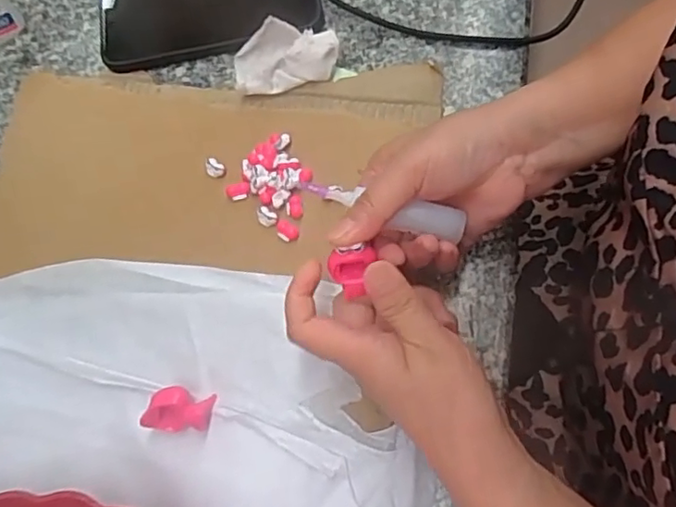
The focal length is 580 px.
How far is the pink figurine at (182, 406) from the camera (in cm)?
32.2
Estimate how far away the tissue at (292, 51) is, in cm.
40.7
